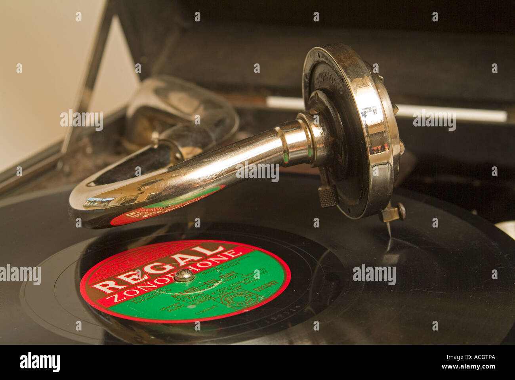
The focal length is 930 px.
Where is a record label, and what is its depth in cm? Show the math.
Position in the image: (195, 297)
Edge pixels: (80, 288), (290, 274)
Size in the image = √((290 − 80)² + (288 − 274)²) = 210 px
Actual size ≈ 7.8 cm
Distance from the camera = focal length × actual size ÷ size in the image = 930 × 7.8 ÷ 210 = 34.5 cm
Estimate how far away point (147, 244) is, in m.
0.378
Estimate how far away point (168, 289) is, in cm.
33.8
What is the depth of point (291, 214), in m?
0.403
